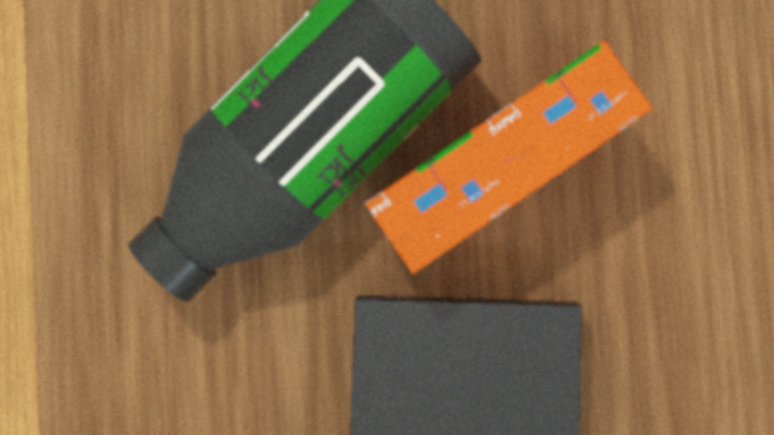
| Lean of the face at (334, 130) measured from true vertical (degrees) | 66 |
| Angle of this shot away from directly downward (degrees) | 3 |
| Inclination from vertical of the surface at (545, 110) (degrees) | 90 |
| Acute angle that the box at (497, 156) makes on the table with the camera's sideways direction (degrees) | 34 |
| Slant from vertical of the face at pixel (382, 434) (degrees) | 90 |
